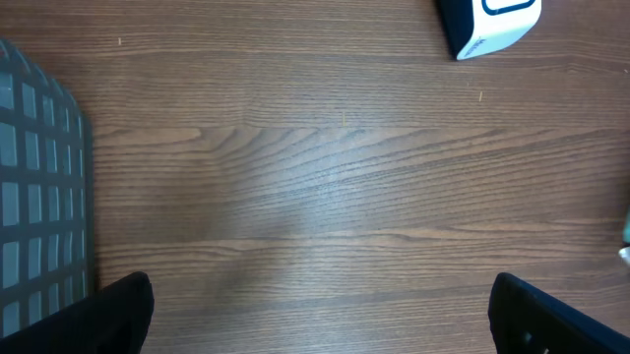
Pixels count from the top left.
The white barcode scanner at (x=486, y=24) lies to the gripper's right.
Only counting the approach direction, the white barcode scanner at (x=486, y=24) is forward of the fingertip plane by 12.4 in.
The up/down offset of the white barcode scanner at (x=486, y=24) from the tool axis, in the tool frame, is 2.8 in up.
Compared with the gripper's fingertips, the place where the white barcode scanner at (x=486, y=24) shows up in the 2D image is higher.
